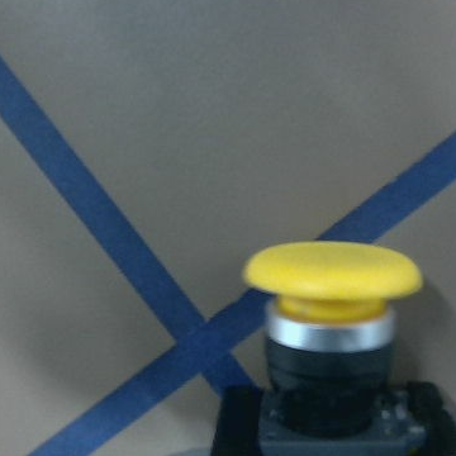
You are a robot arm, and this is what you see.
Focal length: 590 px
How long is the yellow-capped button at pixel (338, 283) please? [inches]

1.5

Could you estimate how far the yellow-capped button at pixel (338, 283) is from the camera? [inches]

4.8

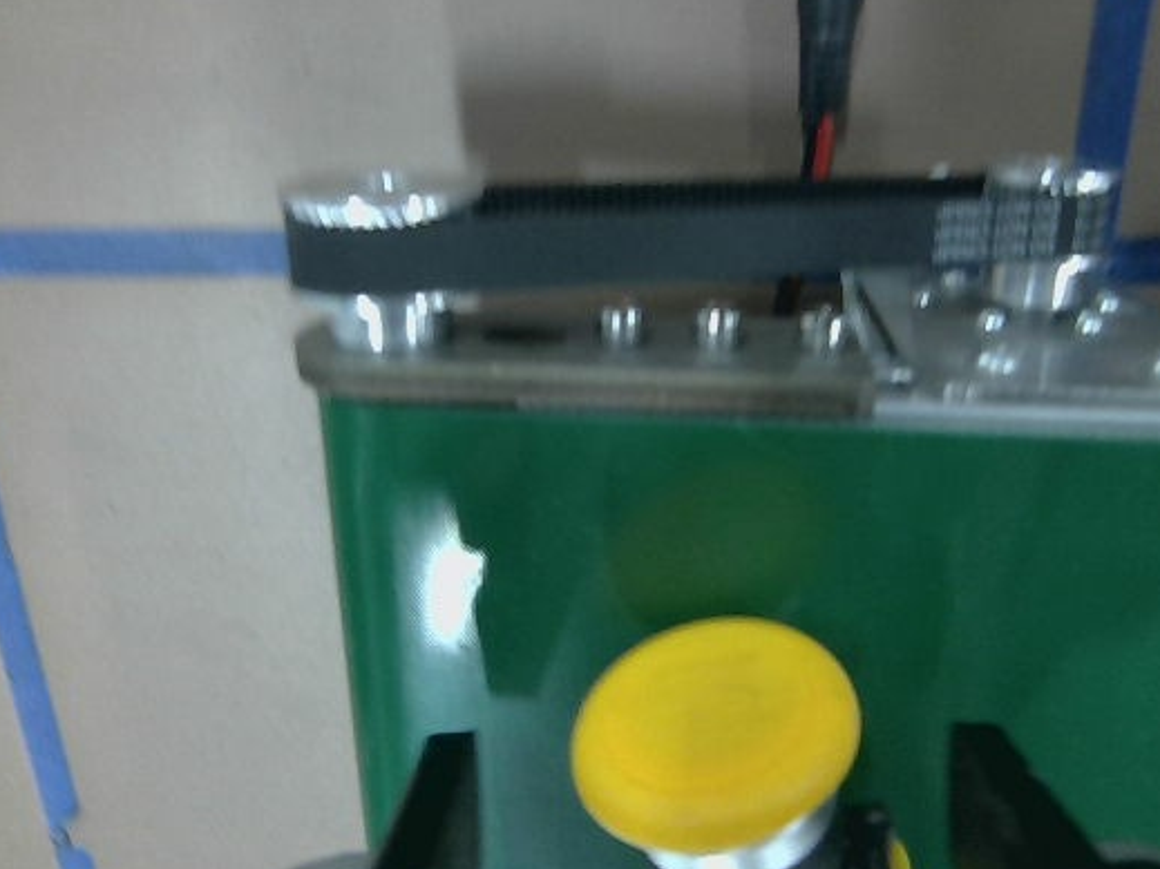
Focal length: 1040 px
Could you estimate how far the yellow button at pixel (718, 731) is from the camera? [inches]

5.8

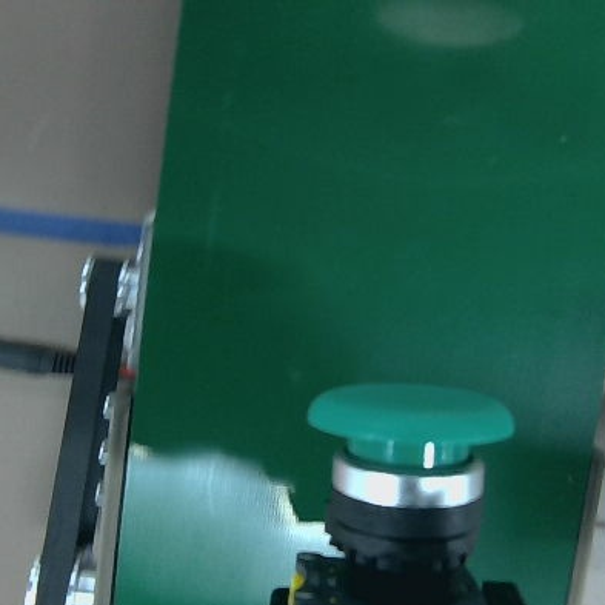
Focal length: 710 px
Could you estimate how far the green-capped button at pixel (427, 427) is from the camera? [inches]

5.5

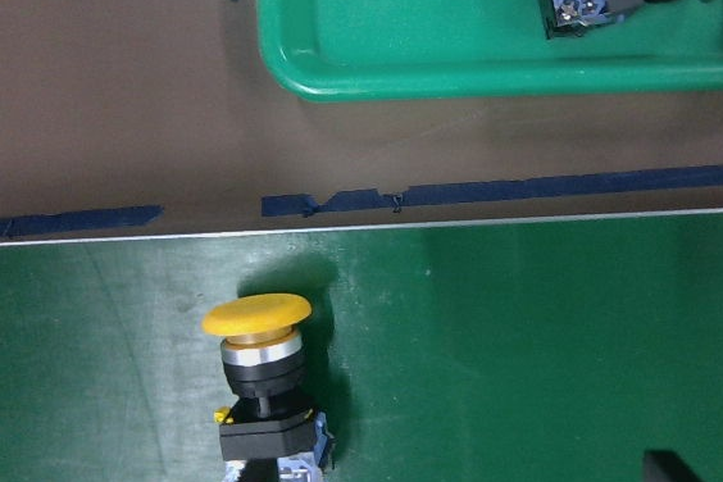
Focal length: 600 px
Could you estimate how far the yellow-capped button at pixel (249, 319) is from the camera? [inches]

8.4

